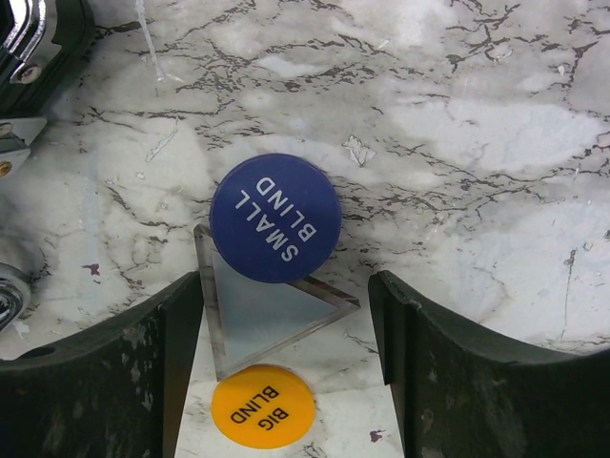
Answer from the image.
Weighing the yellow BIG BLIND button at 263,405 against the blue SMALL BLIND button at 276,209, the one closer to the hand is the blue SMALL BLIND button.
